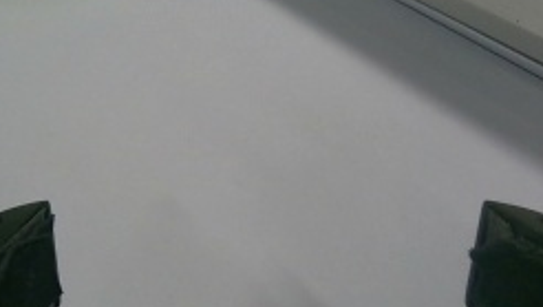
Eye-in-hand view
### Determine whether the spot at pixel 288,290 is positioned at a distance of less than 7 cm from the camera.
no

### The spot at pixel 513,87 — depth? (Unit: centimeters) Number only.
20.7

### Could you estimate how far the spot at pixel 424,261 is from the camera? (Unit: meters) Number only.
0.157

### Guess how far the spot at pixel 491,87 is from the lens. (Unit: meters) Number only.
0.207

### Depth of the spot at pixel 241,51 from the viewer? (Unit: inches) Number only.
8.7

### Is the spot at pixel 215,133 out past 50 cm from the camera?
no

